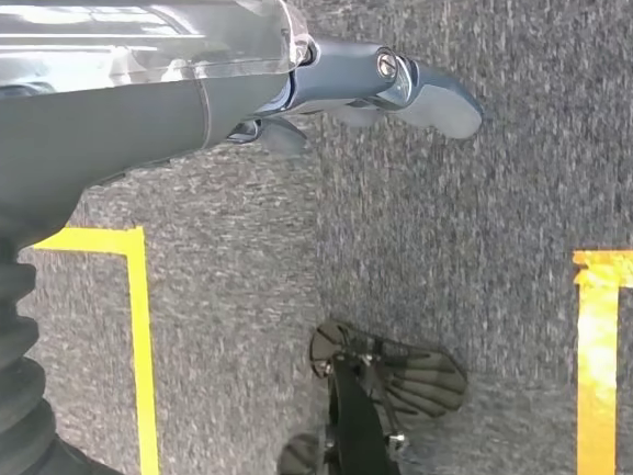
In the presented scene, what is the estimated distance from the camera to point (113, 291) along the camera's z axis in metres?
0.603

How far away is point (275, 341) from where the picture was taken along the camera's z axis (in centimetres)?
49.8

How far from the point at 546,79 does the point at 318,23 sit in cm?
21.2

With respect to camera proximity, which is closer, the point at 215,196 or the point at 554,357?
the point at 554,357

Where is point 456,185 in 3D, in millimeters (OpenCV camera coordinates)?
(120, -44, 396)

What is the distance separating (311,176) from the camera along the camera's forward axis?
46.0 centimetres

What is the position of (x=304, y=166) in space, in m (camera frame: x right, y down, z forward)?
(-0.011, -0.069, 0.463)

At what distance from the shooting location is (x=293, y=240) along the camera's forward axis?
0.477 m

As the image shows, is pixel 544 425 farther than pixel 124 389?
No

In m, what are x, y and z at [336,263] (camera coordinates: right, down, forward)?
(0.020, 0.025, 0.456)

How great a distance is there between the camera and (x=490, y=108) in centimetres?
37.7

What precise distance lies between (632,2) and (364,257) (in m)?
0.291

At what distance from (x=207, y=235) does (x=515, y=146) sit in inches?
12.86

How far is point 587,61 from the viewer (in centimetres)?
34.0

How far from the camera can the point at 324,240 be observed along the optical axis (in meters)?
0.461

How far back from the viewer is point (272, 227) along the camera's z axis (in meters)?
0.487

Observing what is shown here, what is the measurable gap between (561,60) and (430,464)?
1.207 feet

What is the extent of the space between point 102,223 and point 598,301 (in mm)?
545

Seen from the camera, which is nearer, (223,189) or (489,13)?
(489,13)

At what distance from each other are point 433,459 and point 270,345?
197 millimetres

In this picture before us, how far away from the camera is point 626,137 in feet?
1.090
